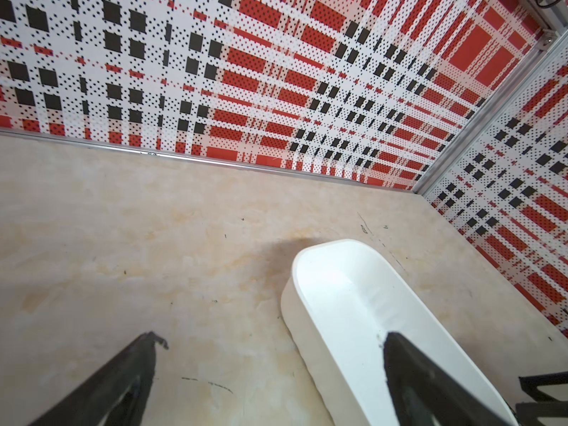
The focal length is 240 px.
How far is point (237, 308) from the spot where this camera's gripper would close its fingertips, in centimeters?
19.5

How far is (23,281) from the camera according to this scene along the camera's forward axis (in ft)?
0.68

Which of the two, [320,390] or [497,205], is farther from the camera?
[497,205]

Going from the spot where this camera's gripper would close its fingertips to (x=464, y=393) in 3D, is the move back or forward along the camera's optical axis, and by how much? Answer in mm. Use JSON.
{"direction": "back", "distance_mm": 27}

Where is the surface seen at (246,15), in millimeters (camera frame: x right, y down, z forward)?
(-61, -289, 367)

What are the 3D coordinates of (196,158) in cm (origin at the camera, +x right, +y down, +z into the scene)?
(-17.9, -10.4, 47.3)

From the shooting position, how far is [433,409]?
0.228ft

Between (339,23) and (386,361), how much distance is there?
500mm

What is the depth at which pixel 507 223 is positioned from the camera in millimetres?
669

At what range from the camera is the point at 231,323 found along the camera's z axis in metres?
0.26

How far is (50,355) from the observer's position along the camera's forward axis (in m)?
0.18

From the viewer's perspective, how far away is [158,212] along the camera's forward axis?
0.33m

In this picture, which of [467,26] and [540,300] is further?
[540,300]

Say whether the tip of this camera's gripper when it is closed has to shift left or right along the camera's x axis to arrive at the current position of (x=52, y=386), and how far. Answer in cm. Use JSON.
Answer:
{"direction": "left", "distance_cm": 17.0}

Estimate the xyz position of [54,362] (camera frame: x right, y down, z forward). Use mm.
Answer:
(-187, 113, 180)

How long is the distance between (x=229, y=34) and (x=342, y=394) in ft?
1.52

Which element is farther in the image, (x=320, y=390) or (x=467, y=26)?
(x=467, y=26)

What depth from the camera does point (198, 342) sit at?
0.23 meters

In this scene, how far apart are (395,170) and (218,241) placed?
61.0 centimetres

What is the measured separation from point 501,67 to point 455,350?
26.77 inches

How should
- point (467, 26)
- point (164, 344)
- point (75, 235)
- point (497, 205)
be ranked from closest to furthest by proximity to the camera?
point (164, 344), point (75, 235), point (467, 26), point (497, 205)

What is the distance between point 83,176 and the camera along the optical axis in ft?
1.08

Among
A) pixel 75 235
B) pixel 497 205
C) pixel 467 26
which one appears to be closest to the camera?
pixel 75 235

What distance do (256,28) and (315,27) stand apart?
10.7 cm

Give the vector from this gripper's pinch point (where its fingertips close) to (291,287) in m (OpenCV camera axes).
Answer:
(0.015, 0.025, 0.166)

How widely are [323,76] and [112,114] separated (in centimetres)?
39.4

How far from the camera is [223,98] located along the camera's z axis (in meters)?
0.43
